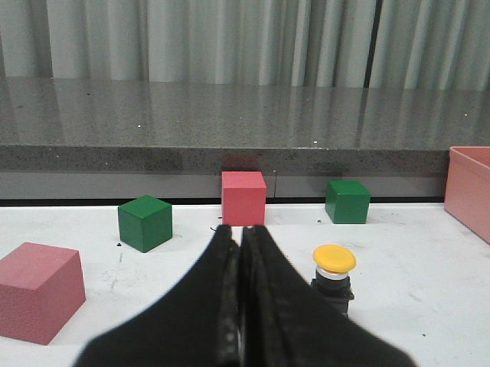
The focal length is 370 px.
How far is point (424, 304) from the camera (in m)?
0.397
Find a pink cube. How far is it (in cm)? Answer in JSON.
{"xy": [37, 290], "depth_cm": 31.1}
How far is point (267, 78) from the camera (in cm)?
114.9
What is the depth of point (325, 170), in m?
0.591
